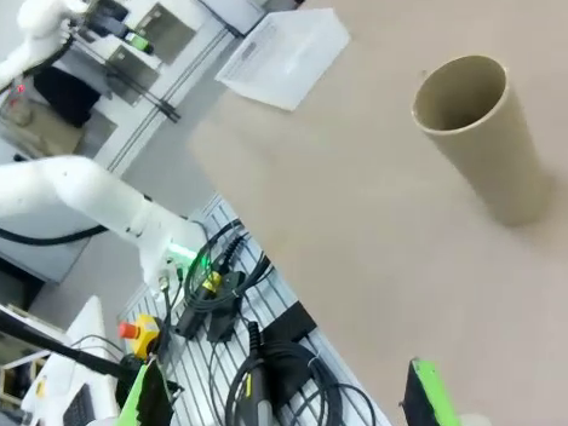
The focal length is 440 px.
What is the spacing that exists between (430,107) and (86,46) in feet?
13.019

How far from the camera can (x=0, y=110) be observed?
330.3 centimetres

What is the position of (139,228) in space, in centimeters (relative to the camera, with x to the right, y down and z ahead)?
(-31.6, 3.1, 92.5)

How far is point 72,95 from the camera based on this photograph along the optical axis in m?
3.582

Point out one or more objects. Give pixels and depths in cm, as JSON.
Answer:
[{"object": "red stop button", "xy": [131, 332], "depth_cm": 91.2}]

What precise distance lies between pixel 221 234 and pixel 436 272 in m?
0.635

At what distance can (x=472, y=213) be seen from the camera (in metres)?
0.436

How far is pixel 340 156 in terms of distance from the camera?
2.088 feet

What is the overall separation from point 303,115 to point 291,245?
0.275 metres

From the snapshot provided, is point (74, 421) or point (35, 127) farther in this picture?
point (35, 127)

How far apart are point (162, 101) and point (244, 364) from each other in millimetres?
3729

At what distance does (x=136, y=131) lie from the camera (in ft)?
13.358

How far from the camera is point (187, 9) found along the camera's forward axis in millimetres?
3713

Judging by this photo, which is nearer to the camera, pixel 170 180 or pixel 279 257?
pixel 279 257

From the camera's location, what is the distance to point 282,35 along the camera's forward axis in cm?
100.5

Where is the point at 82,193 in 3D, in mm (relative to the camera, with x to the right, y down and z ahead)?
(-391, -43, 792)

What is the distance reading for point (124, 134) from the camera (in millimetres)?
4029

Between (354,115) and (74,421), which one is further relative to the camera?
(74,421)
